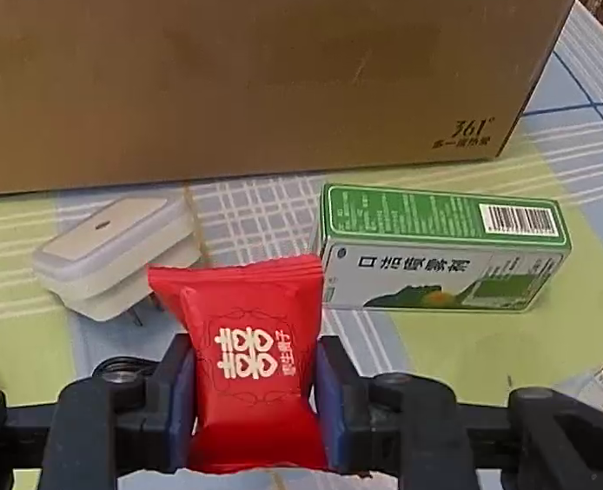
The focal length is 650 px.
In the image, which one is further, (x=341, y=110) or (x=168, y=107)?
(x=341, y=110)

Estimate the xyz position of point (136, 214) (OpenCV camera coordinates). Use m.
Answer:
(-0.068, -0.012, 0.261)

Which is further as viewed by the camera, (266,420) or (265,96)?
(265,96)

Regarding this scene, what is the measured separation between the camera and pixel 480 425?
100mm

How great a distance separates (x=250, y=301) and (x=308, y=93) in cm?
16.6

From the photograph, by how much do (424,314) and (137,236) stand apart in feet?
0.471

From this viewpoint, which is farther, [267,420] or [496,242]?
[496,242]

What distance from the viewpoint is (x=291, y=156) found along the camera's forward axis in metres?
0.334

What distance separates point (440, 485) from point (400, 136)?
283 millimetres

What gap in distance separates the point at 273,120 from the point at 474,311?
13.7cm

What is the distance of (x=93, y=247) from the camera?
241mm

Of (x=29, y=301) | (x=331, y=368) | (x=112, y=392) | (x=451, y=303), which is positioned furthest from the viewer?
(x=451, y=303)

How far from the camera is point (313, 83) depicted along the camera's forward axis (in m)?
0.291

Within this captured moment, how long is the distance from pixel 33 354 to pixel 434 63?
229mm

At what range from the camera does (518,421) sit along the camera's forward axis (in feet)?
0.311

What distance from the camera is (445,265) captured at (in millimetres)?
280

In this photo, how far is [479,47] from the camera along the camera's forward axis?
0.970 ft

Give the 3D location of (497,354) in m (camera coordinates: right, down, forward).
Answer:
(0.095, 0.054, 0.303)

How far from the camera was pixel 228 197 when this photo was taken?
1.101 ft

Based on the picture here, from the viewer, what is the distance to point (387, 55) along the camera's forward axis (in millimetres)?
286

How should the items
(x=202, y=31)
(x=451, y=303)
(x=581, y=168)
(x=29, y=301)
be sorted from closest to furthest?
(x=202, y=31), (x=29, y=301), (x=451, y=303), (x=581, y=168)

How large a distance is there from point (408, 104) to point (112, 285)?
0.172 m

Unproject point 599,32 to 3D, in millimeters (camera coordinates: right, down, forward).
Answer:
(258, -176, 493)
